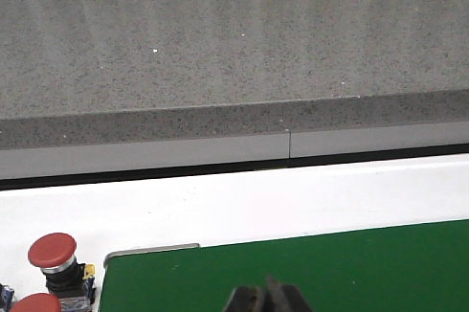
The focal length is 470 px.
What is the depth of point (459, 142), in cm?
59.9
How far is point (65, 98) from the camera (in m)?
0.531
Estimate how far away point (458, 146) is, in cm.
60.2
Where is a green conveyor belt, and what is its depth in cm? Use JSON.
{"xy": [449, 306], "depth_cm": 34.4}
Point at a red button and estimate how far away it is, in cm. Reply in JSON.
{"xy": [54, 249], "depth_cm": 39.1}
